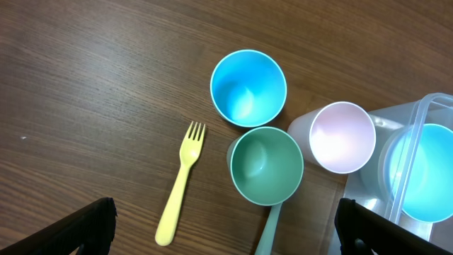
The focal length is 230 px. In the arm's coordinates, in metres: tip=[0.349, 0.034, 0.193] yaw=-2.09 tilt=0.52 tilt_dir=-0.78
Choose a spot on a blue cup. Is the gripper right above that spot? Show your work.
Blue cup: at (248, 78)
Where the gripper would land: (203, 160)
Error right in the image ≈ 0.052 m
Error up in the image ≈ 0.104 m
Image right, in the arm's axes = (cos(yaw), sin(yaw)) = (cos(-2.09), sin(-2.09)) = (-0.496, -0.868)
Image up, in the arm's axes = (-sin(yaw), cos(yaw)) = (0.868, -0.496)
Move = error right * image right + error up * image up = 0.052 * (-0.496, -0.868) + 0.104 * (0.868, -0.496) = (0.064, -0.097) m
Target = tip + move = (0.349, 0.034) + (0.064, -0.097) = (0.413, -0.063) m
Length of the move = sqrt(0.064^2 + (-0.097)^2) = 0.116 m
Lined up (within 0.02 m)? 0.116 >= 0.02, so no
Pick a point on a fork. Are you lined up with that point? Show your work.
Fork: at (192, 142)
Where the gripper would land: (203, 160)
Error right in the image ≈ -0.014 m
Error up in the image ≈ 0.023 m
Image right, in the arm's axes = (cos(yaw), sin(yaw)) = (cos(-2.09), sin(-2.09)) = (-0.496, -0.868)
Image up, in the arm's axes = (-sin(yaw), cos(yaw)) = (0.868, -0.496)
Move = error right * image right + error up * image up = -0.014 * (-0.496, -0.868) + 0.023 * (0.868, -0.496) = (0.027, 0.001) m
Target = tip + move = (0.349, 0.034) + (0.027, 0.001) = (0.376, 0.035) m
Length of the move = sqrt(0.027^2 + 0.001^2) = 0.027 m
Lined up (within 0.02 m)? 0.027 >= 0.02, so no
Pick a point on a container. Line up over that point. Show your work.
Container: at (400, 120)
Where the gripper would land: (203, 160)
Error right in the image ≈ 0.223 m
Error up in the image ≈ 0.050 m
Image right, in the arm's axes = (cos(yaw), sin(yaw)) = (cos(-2.09), sin(-2.09)) = (-0.496, -0.868)
Image up, in the arm's axes = (-sin(yaw), cos(yaw)) = (0.868, -0.496)
Move = error right * image right + error up * image up = 0.223 * (-0.496, -0.868) + 0.050 * (0.868, -0.496) = (-0.067, -0.218) m
Target = tip + move = (0.349, 0.034) + (-0.067, -0.218) = (0.282, -0.184) m
Length of the move = sqrt((-0.067)^2 + (-0.218)^2) = 0.228 m
Lined up before moving (within 0.02 m)? 0.228 >= 0.02, so no
